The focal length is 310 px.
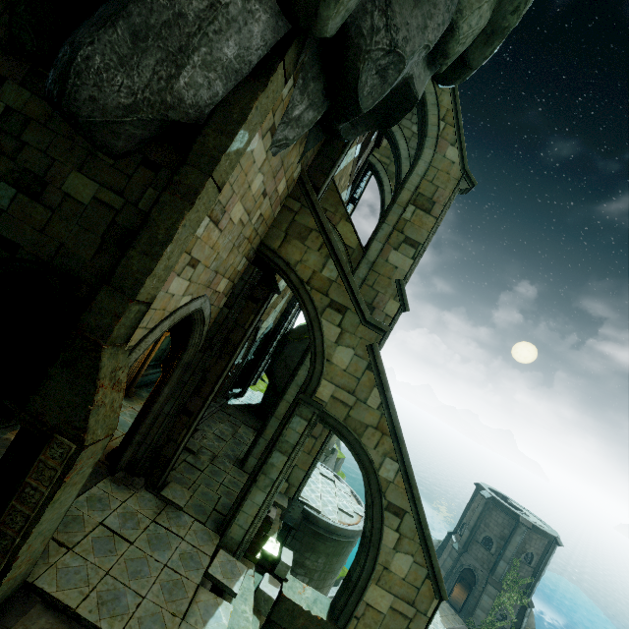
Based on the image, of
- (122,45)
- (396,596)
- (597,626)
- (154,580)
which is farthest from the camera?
(597,626)

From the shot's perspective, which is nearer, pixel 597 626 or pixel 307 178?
pixel 307 178

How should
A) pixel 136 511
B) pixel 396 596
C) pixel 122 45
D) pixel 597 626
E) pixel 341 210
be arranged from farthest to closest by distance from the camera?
pixel 597 626 → pixel 341 210 → pixel 396 596 → pixel 136 511 → pixel 122 45

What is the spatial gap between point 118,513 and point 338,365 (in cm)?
667

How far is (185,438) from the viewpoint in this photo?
920 centimetres

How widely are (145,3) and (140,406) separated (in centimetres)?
1303

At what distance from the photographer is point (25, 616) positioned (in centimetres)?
515

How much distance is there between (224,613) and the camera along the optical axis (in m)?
6.95

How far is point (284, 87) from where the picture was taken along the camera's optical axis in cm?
602

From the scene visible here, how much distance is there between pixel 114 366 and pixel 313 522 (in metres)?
11.3

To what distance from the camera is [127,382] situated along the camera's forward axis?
1334cm

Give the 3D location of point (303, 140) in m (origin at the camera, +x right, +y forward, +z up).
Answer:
(-0.29, 8.18, 4.54)

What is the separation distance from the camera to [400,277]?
1354 centimetres

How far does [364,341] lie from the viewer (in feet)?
30.1

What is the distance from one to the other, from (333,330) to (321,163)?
521 centimetres

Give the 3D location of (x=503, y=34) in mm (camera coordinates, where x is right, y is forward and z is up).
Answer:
(4822, 8016, 7126)

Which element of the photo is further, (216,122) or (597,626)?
(597,626)

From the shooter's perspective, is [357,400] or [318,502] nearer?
[357,400]

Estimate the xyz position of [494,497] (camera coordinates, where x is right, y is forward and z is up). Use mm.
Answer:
(16361, 28531, -16628)

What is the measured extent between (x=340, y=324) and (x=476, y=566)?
31072 millimetres

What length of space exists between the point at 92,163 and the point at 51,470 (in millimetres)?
5068

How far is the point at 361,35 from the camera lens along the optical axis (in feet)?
19.1

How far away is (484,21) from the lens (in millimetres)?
7469
